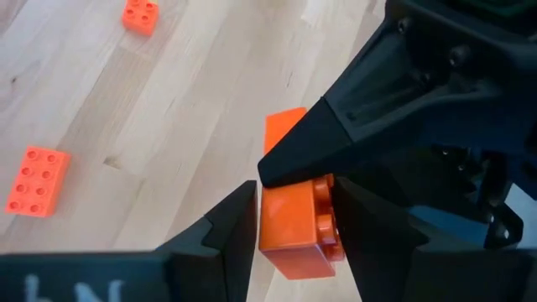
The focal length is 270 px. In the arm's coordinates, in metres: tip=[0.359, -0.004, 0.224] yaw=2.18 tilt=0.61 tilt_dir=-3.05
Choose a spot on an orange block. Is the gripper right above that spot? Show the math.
Orange block: at (289, 222)
Where the gripper would land: (292, 196)
Gap right in the image ≈ -0.008 m
Gap up in the image ≈ -0.008 m
Image right, in the arm's axes = (cos(yaw), sin(yaw)) = (cos(2.18), sin(2.18)) = (-0.572, 0.820)
Image up, in the arm's axes = (-sin(yaw), cos(yaw)) = (-0.820, -0.572)
Move = gap right × image right + gap up × image up = -0.008 × (-0.572, 0.820) + (-0.008) × (-0.820, -0.572) = (0.011, -0.002) m
New position = tip + move = (0.359, -0.004) + (0.011, -0.002) = (0.370, -0.006) m
Distance to move = √(0.011² + (-0.002)²) = 0.011 m
Lined up (within 0.02 m)? 0.011 < 0.02, so yes
